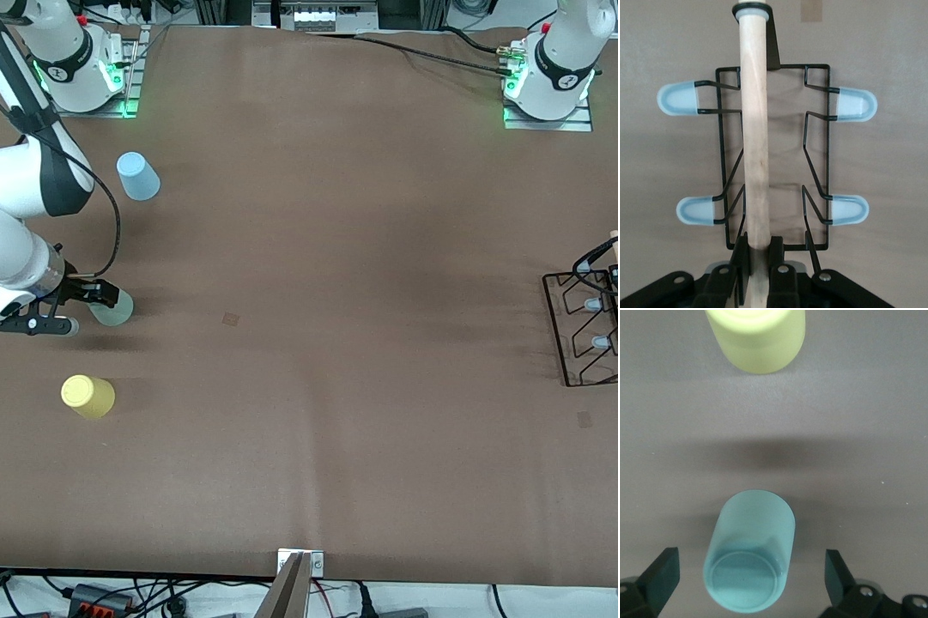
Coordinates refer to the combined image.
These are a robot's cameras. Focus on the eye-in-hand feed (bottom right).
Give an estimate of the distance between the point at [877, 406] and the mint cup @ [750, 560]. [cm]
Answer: 16.6 cm
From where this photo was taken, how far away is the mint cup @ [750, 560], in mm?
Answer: 159 mm
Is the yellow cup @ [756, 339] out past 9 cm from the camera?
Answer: yep
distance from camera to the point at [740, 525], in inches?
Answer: 7.1 in
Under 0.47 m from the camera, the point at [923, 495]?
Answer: yep
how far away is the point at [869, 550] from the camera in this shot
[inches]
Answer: 9.7 in
